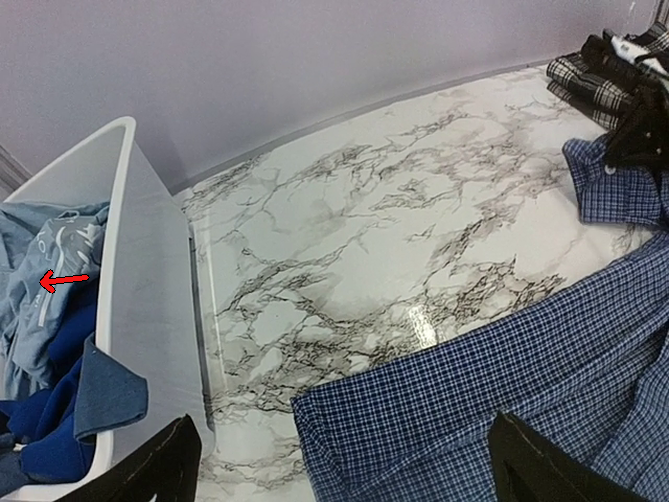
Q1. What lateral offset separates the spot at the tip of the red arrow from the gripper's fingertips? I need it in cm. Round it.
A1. 28 left

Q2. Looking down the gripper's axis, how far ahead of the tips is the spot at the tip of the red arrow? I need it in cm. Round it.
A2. 15

